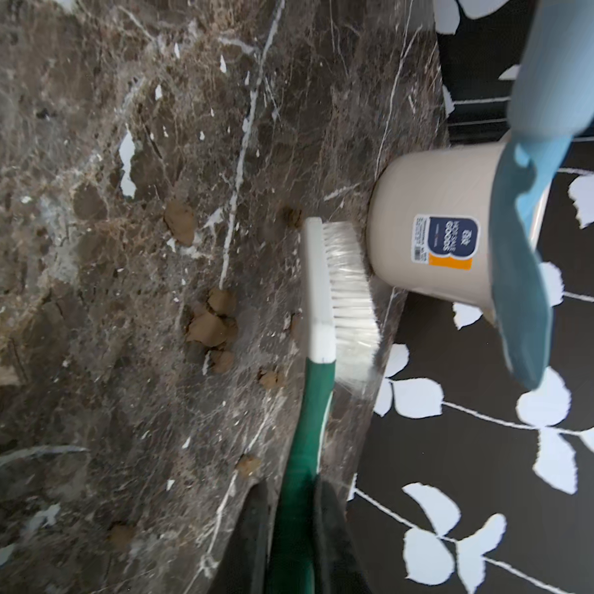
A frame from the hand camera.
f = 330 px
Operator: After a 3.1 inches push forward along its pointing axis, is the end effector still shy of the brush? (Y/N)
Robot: N
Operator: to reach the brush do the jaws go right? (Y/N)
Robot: Y
